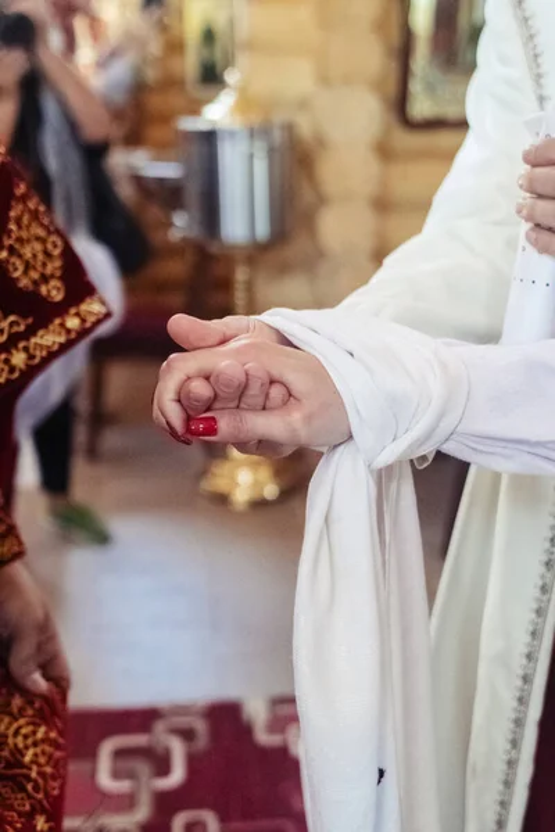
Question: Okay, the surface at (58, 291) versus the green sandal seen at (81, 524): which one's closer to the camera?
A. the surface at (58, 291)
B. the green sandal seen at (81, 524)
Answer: A.

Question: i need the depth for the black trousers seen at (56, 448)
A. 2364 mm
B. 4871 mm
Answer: B.

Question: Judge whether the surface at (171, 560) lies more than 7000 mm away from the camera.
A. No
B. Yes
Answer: A.

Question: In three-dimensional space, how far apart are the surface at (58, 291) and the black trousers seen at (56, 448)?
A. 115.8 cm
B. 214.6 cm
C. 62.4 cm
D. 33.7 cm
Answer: B.

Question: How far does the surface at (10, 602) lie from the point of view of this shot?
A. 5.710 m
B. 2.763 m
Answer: B.

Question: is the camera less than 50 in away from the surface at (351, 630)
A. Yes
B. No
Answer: B.

